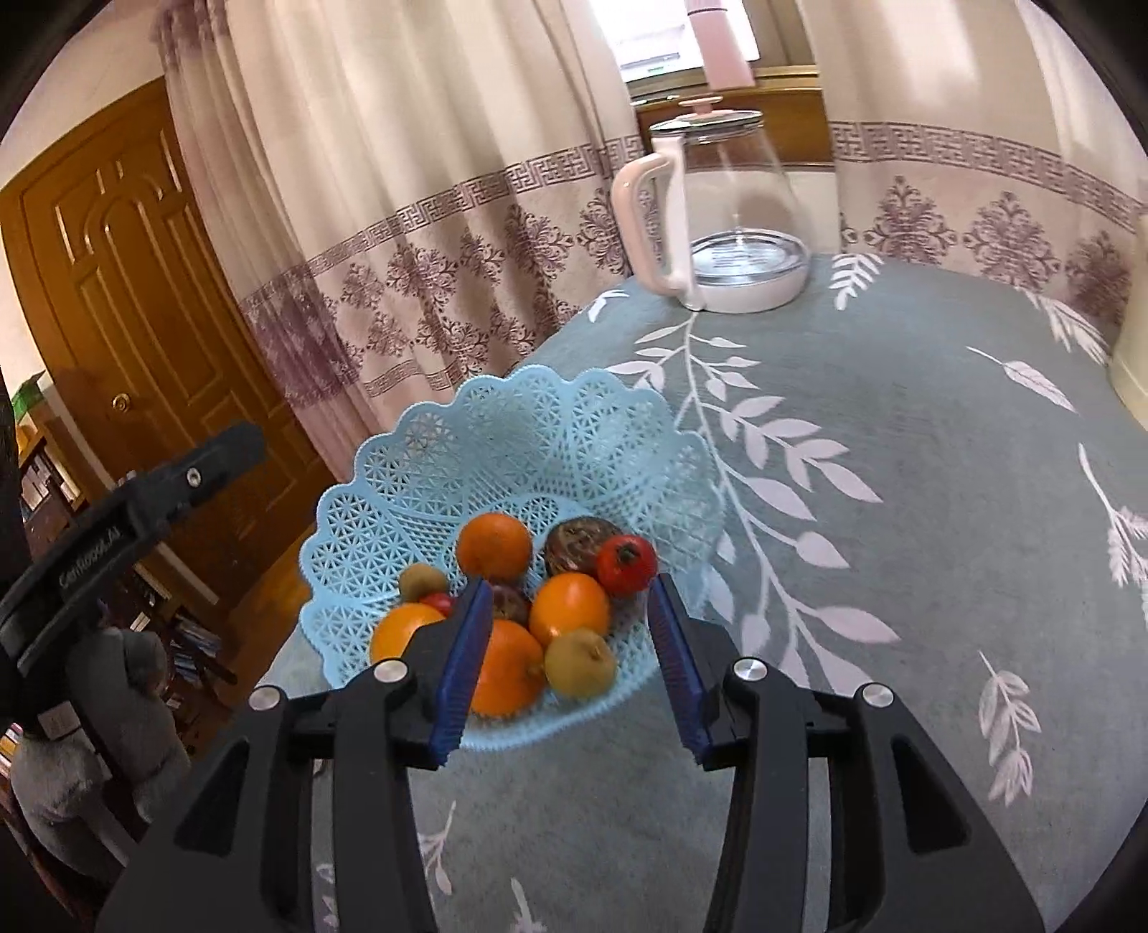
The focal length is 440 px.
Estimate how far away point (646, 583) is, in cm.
18.8
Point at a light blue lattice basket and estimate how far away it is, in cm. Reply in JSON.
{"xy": [532, 445], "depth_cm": 27.7}
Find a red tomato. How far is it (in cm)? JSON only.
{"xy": [628, 562], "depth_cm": 18.5}
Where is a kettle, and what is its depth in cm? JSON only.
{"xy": [735, 254], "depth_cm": 38.3}
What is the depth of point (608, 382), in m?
0.249
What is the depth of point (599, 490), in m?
0.255
